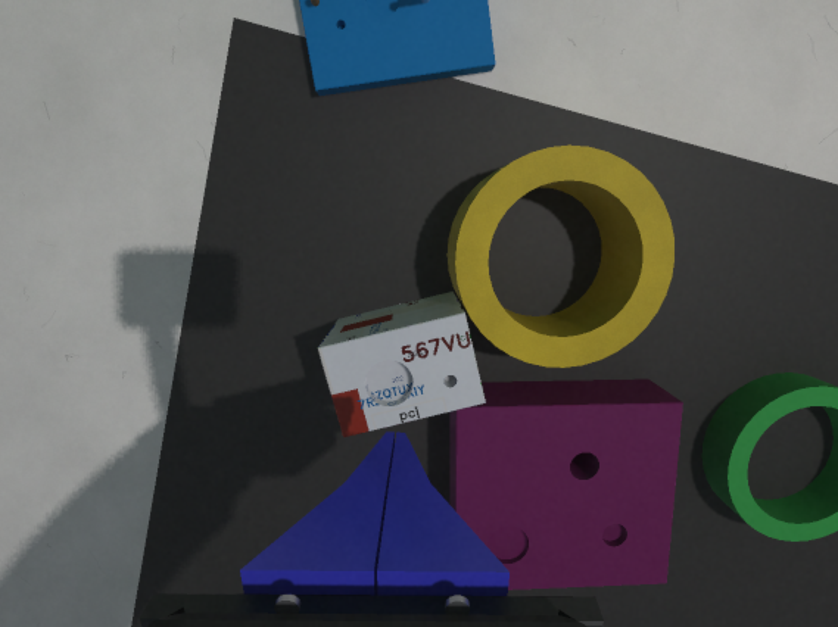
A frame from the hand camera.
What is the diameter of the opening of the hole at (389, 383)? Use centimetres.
2.3
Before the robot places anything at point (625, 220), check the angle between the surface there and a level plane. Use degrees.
89
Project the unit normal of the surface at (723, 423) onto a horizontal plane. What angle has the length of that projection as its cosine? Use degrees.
0
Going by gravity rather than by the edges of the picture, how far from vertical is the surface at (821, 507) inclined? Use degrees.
0
